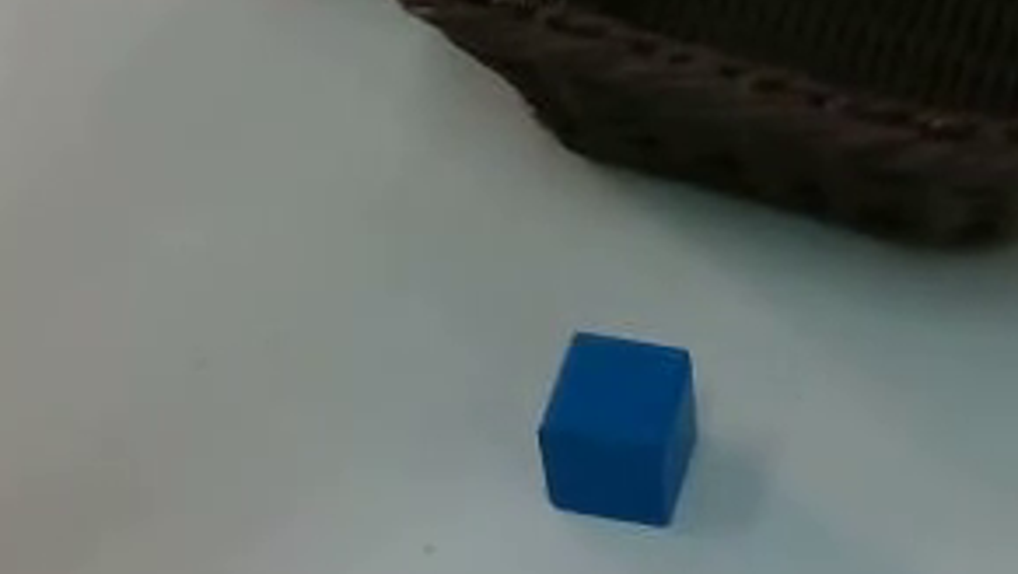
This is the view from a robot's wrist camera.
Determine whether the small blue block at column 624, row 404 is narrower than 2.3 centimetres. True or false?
false

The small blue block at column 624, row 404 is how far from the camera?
Around 46.6 centimetres.

